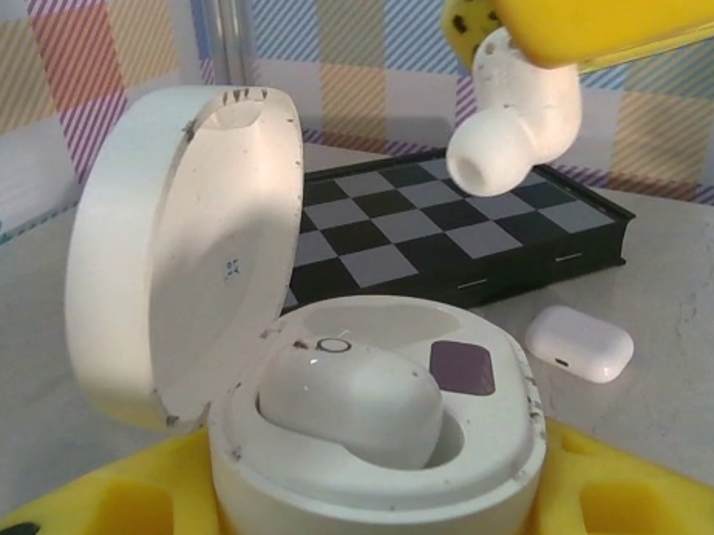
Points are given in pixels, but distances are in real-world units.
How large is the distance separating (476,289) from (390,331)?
1.073 feet

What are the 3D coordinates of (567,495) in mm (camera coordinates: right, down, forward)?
(22, 24, 64)

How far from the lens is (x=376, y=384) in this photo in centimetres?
6.4

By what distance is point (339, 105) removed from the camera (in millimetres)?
753

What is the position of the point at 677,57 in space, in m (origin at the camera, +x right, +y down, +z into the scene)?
(0.309, -0.201, 0.559)

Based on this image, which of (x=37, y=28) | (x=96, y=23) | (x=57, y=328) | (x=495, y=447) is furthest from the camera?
(x=96, y=23)

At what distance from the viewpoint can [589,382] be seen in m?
0.354

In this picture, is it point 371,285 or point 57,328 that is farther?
point 57,328

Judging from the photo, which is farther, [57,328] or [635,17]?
[57,328]

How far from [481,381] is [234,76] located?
0.757 m

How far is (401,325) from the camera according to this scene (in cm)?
9.3

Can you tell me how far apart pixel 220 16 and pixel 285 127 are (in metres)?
0.710

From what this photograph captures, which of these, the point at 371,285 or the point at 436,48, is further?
the point at 436,48

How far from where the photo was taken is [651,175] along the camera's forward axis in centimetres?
62.5

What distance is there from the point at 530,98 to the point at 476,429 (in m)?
0.044

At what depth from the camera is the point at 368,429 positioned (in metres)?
0.061

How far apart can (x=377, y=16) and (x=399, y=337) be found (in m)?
0.655

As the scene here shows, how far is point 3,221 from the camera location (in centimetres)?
54.9

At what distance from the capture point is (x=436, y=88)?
0.685 metres

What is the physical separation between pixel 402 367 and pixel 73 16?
2.042 ft

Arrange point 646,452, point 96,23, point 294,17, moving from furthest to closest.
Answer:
point 294,17 → point 96,23 → point 646,452

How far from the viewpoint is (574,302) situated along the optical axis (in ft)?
1.377

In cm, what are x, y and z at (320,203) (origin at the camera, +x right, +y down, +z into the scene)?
(-2.8, -5.0, 47.4)
